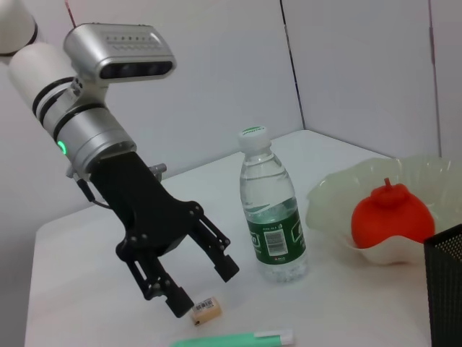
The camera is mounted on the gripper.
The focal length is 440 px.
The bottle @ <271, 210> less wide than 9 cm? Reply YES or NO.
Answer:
YES
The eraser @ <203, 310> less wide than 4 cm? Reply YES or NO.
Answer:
YES
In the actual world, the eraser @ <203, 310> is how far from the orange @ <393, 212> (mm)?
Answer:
230 mm or so.
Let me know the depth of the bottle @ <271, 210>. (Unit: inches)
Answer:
It's 18.3 in away.
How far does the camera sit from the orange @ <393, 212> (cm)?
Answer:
Somewhere near 47.6 cm.
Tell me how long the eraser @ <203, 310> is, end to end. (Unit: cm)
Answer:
It measures roughly 3.2 cm.
